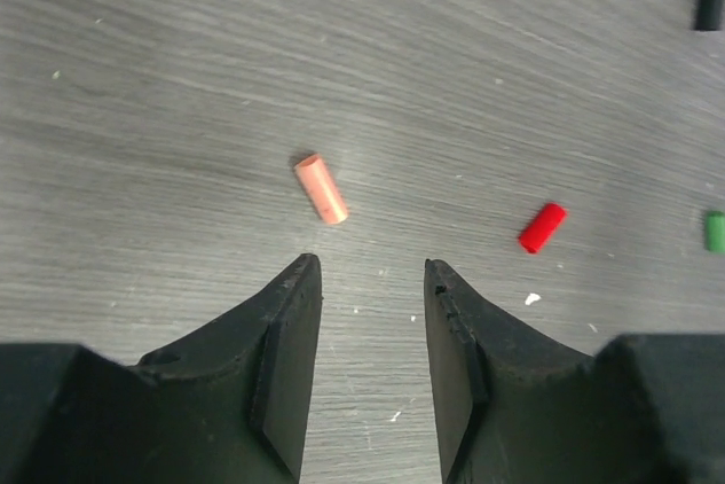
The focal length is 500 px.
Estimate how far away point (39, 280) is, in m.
0.183
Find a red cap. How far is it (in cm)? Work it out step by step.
Location: (538, 231)
Edge pixels: (525, 248), (559, 207)
Size in pixels = √((559 − 525)² + (248 − 207)²) = 53 px
Real size ≈ 3.1 cm
Depth = focal length × real size ÷ size in pixels = 500 × 3.1 ÷ 53 = 29.2 cm
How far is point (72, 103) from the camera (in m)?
0.176
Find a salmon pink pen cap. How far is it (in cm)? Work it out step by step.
Location: (313, 173)
Edge pixels: (305, 158), (337, 223)
Size in pixels = √((337 − 305)² + (223 − 158)²) = 72 px
Real size ≈ 3.2 cm
Depth = focal length × real size ÷ size in pixels = 500 × 3.2 ÷ 72 = 22.2 cm
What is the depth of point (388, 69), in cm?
22.6
